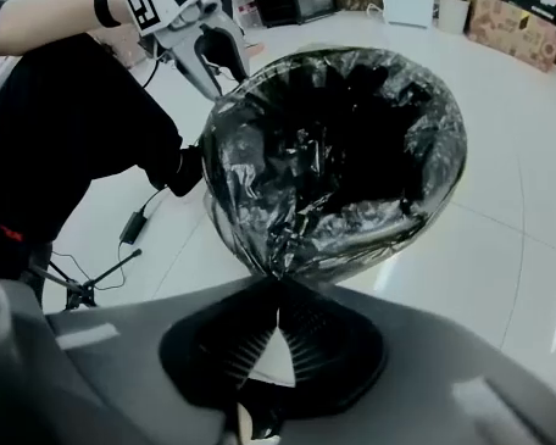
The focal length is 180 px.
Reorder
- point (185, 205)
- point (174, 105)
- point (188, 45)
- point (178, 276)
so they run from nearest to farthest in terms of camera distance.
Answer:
point (188, 45)
point (178, 276)
point (185, 205)
point (174, 105)

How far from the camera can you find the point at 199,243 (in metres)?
0.51

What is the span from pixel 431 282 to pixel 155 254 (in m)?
0.74

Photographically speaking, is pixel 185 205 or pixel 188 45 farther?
pixel 185 205

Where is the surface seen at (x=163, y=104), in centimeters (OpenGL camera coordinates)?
(-78.4, 76.2, -95.2)

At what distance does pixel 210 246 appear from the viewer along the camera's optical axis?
492 millimetres

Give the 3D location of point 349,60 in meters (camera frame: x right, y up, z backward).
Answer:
(0.089, 0.194, -0.161)

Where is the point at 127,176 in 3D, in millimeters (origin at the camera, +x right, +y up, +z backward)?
(-768, 203, -760)

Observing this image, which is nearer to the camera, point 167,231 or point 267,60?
point 167,231

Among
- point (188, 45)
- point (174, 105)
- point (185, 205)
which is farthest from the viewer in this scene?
point (174, 105)

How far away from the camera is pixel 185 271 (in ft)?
1.61

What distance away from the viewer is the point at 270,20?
0.95 metres

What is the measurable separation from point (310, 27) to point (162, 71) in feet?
5.28

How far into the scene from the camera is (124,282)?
549 millimetres

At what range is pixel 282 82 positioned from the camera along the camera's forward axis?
0.644 ft

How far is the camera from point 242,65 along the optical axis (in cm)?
20.4

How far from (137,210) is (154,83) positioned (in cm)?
156.2

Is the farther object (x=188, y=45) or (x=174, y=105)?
(x=174, y=105)

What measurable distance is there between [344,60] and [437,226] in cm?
38.8

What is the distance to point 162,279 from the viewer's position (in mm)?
505

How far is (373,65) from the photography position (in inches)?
5.88

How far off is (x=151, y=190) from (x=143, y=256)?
0.27 m

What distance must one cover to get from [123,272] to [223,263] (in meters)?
0.44
